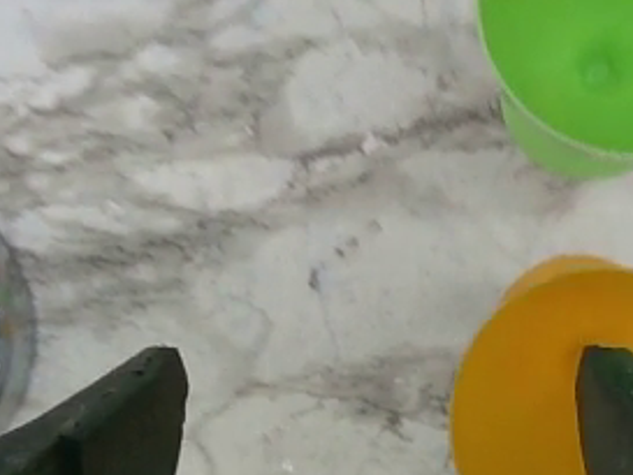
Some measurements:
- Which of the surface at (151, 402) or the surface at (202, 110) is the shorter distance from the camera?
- the surface at (151, 402)
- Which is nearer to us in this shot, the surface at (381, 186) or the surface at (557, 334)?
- the surface at (557, 334)
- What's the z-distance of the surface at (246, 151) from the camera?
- 41.7 cm
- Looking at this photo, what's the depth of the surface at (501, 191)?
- 39.3 cm
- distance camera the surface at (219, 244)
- 42.0 cm
